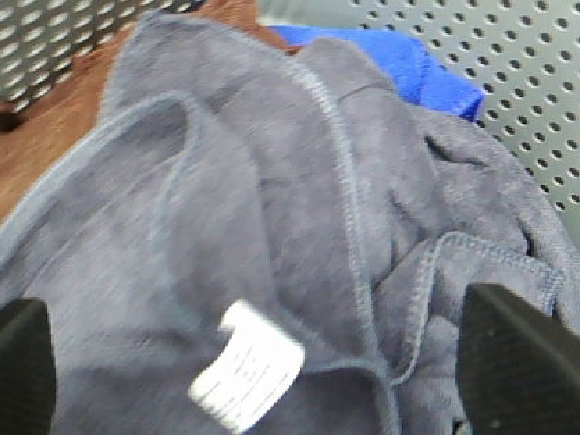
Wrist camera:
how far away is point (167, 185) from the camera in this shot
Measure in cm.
19.9cm.
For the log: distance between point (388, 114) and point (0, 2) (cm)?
14.3cm.
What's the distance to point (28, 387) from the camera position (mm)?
108mm.
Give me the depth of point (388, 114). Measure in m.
0.264m.
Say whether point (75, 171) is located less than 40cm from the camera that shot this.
Yes.
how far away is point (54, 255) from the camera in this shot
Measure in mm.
202mm.
